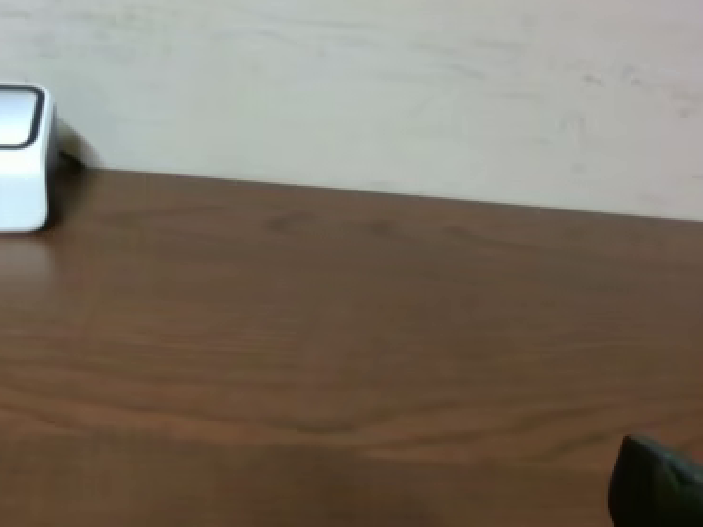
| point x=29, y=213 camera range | 45.0 centimetres |
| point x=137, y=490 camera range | 27.6 centimetres |
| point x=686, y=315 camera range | 48.9 centimetres |
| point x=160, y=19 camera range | 53.0 centimetres |
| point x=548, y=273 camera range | 51.8 centimetres |
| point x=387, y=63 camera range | 56.5 centimetres |
